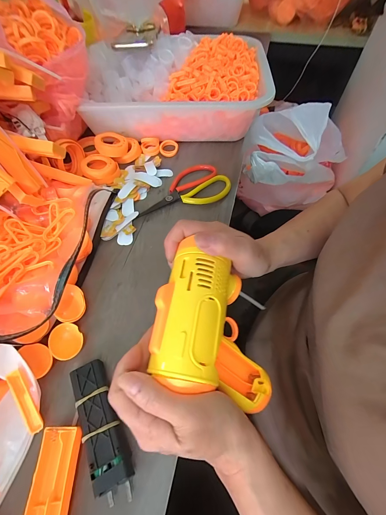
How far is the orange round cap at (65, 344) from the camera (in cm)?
27.7
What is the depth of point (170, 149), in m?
0.462
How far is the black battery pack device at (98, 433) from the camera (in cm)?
23.5
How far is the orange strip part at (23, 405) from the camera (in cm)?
24.3
